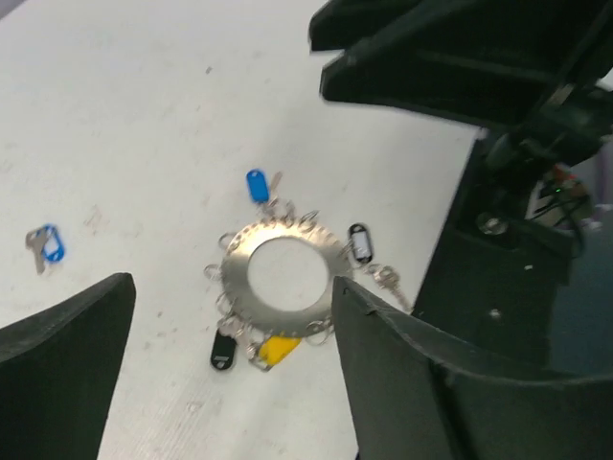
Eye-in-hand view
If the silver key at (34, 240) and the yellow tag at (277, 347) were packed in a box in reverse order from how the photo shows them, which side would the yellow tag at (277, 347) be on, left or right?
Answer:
Left.
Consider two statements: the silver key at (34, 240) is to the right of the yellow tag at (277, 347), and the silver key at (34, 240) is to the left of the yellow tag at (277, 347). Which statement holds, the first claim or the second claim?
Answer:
The second claim.
